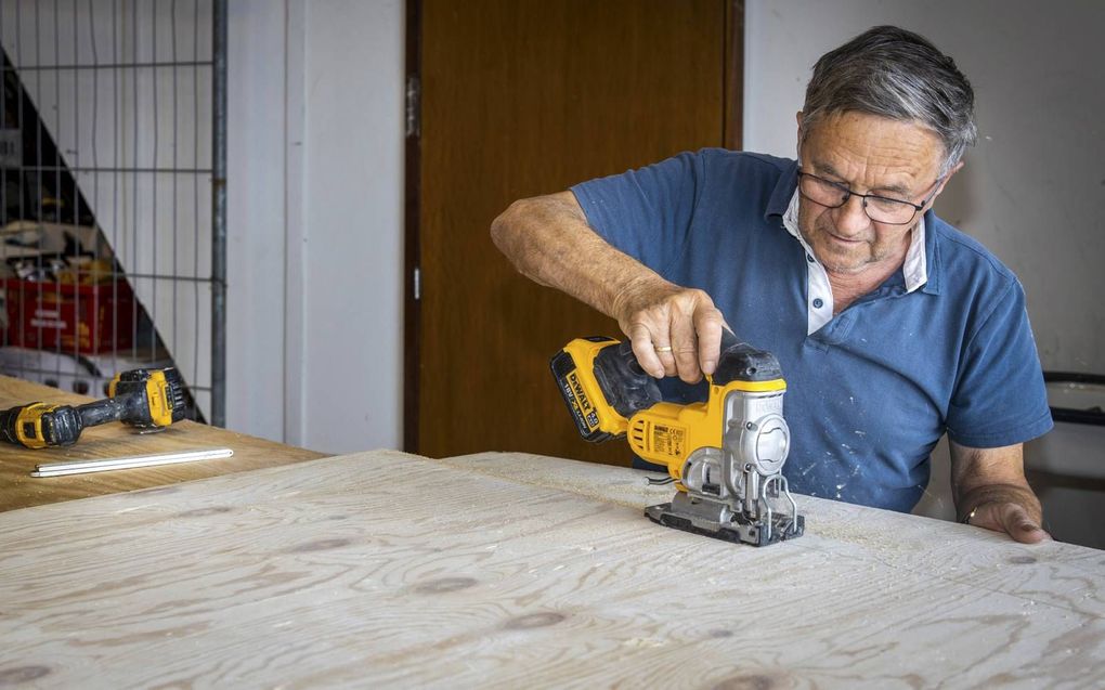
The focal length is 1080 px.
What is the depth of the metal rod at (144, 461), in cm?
193.6
